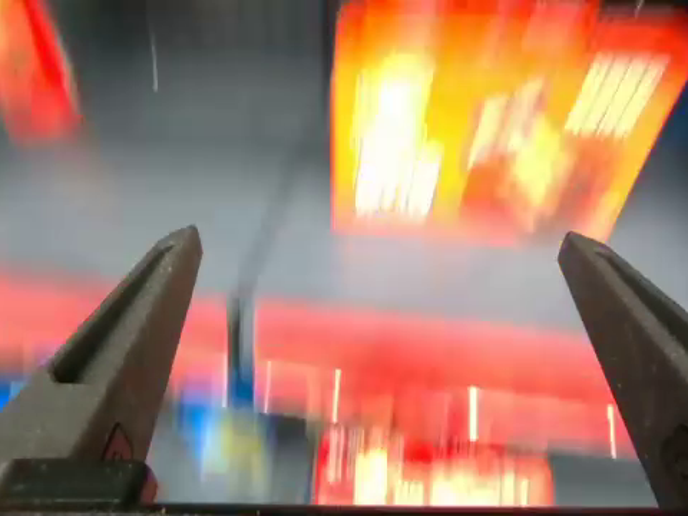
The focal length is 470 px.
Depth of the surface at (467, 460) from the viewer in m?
The camera is separated from the surface at (467, 460) by 0.471 meters.
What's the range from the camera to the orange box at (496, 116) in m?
Judging by eye, the orange box at (496, 116) is 0.251 meters from the camera.
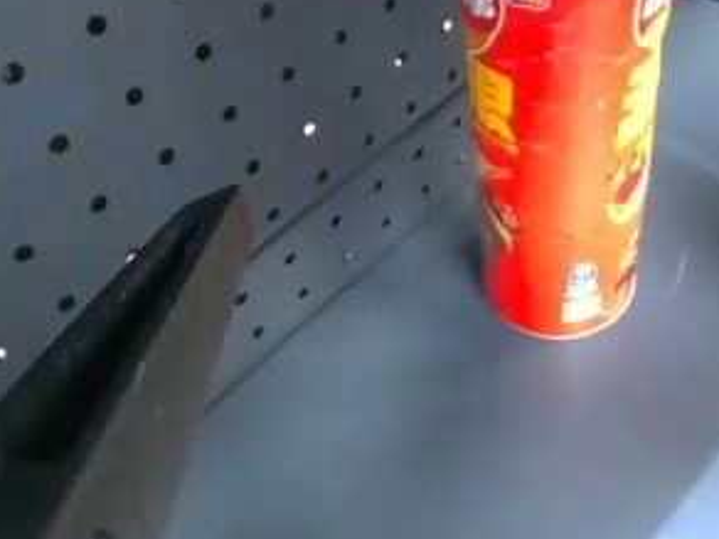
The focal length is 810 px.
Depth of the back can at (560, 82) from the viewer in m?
The camera is separated from the back can at (560, 82) by 0.212 meters.
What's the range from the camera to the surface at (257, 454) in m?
Judging by eye, the surface at (257, 454) is 0.320 meters from the camera.
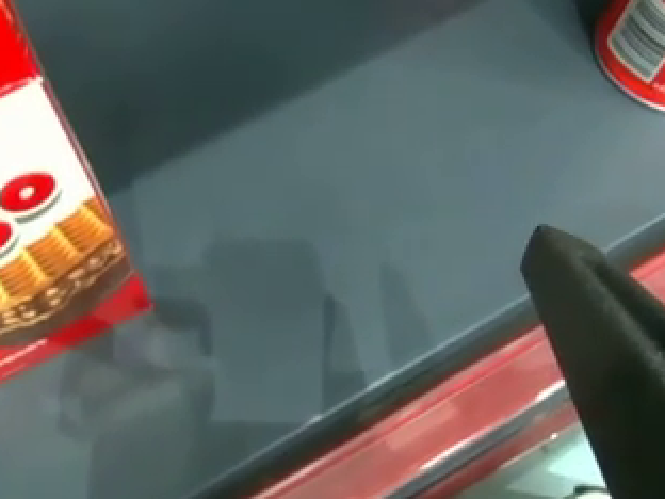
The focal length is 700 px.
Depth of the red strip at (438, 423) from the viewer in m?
The camera is separated from the red strip at (438, 423) by 0.268 meters.
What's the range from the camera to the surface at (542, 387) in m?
Judging by eye, the surface at (542, 387) is 0.292 meters from the camera.
